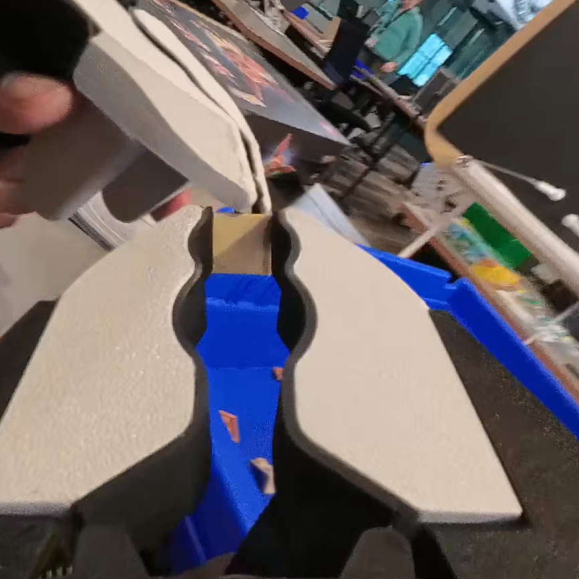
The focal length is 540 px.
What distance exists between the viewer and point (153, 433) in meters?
0.072

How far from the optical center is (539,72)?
0.558m

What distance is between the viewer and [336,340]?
0.295 ft

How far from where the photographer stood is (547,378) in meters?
0.404

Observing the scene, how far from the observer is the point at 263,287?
11.37 inches

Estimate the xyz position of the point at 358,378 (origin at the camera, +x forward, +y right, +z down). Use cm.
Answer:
(8.4, 1.0, 1.3)

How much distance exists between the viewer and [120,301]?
0.093m

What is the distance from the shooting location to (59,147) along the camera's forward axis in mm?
148

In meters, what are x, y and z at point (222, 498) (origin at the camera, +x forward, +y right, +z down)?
(0.198, -0.025, 0.073)

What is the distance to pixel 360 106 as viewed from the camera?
14.645 ft

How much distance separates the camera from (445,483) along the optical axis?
71 millimetres

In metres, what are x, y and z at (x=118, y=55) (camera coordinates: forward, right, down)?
(0.125, -0.042, -0.058)
